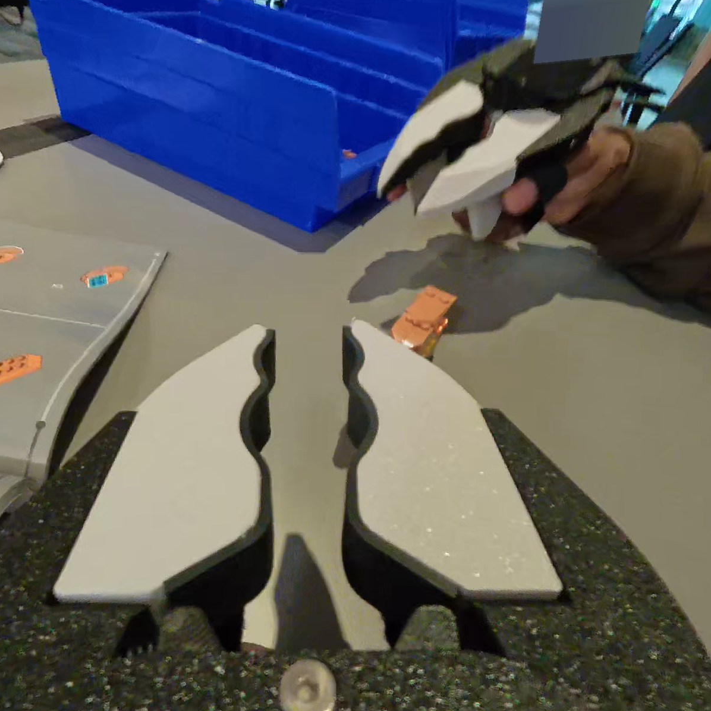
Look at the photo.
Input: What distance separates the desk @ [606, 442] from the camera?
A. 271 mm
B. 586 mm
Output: A
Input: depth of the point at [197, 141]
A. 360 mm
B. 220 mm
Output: A
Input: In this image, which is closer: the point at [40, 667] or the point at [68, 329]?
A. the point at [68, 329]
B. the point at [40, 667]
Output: B
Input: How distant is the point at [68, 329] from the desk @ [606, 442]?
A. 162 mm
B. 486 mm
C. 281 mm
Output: C
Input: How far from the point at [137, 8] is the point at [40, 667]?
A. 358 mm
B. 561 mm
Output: B
